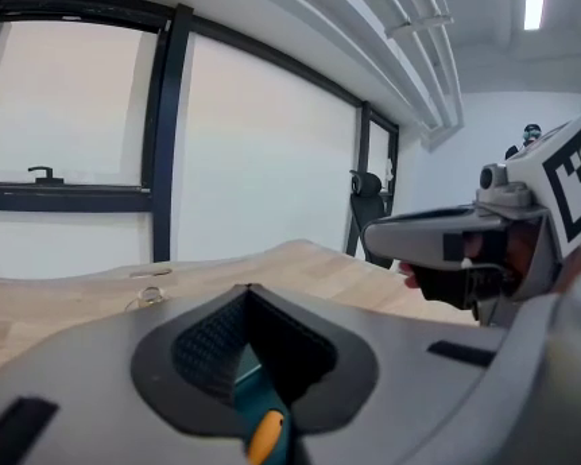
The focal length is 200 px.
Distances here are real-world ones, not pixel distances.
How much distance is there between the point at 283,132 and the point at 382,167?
1.589 m

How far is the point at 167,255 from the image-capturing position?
75.3 cm

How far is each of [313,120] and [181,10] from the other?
1.031 m

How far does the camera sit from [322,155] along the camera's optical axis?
142.8cm

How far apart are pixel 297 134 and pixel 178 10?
3.084ft

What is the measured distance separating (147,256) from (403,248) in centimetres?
92.4

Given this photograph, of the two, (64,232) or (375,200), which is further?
(375,200)

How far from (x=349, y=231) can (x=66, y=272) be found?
6.685 feet

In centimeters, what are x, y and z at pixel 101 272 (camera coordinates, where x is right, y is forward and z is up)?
(-46.7, 39.0, -13.1)

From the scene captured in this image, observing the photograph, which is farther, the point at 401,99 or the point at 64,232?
the point at 401,99

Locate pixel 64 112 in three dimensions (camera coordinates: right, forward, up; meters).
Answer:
(-0.784, 0.352, 0.387)

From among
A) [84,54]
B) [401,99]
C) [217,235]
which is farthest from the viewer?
[401,99]

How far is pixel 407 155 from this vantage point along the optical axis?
2281 mm

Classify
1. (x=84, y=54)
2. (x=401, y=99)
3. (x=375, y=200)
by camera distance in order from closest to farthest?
(x=84, y=54) → (x=375, y=200) → (x=401, y=99)

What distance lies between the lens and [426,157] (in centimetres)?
256.6

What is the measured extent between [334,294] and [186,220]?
2.291 ft

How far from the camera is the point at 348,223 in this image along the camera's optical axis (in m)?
1.941

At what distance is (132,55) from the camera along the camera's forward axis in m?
0.441

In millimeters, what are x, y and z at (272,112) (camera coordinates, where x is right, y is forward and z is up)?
(-78, 1021, 674)

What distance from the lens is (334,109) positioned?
1412 millimetres

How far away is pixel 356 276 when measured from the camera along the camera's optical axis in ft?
2.131

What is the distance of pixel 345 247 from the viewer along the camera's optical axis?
6.616 ft

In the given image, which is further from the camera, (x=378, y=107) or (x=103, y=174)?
(x=378, y=107)
